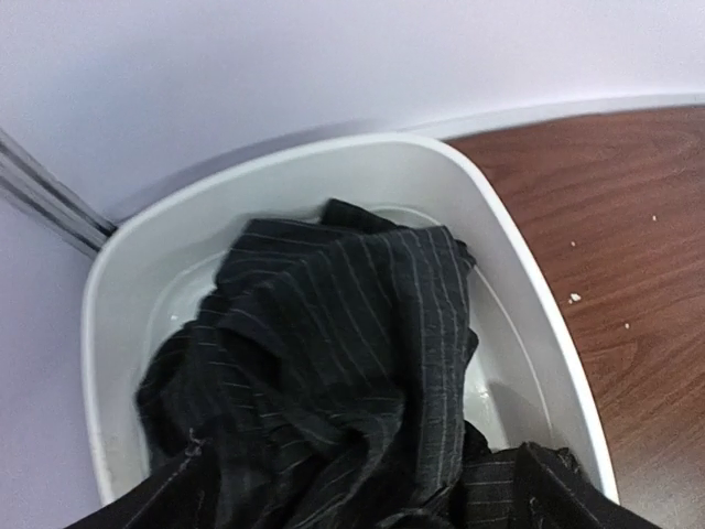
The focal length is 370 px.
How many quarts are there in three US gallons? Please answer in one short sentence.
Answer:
There are twelve quarts in three US gallons.
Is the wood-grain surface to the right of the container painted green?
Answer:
No, it is brown.
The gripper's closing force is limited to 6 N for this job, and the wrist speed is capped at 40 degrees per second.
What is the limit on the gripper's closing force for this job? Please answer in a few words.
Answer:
6 N
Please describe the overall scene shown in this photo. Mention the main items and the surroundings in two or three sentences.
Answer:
A white, round-cornered container holds crumpled dark fabric with thin, light stripes. It rests on a brown wood-grain surface beside pale walls, and dark gripper parts are visible along the bottom edge.
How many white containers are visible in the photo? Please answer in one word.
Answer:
One
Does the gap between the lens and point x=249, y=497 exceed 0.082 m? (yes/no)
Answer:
yes
